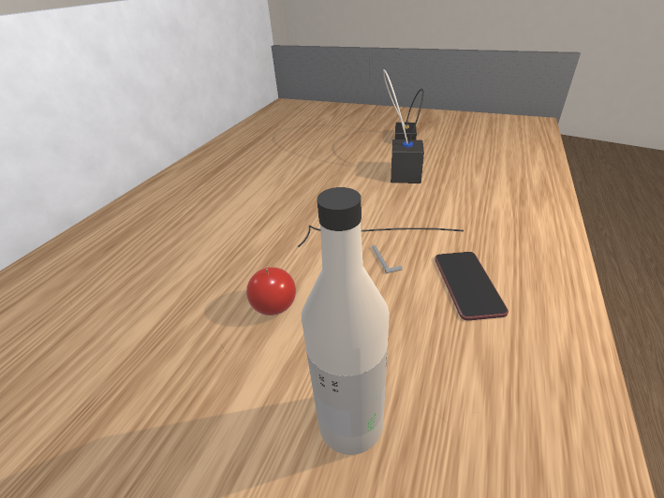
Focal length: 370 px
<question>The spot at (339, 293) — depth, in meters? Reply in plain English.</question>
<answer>It's roughly 0.279 meters from the lens.</answer>
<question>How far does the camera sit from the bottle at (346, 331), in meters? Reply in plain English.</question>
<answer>Roughly 0.287 meters.</answer>
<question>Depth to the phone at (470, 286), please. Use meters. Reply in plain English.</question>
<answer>Its depth is about 0.583 meters.</answer>
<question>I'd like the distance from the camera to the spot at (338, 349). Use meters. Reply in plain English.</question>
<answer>0.292 meters, roughly.</answer>
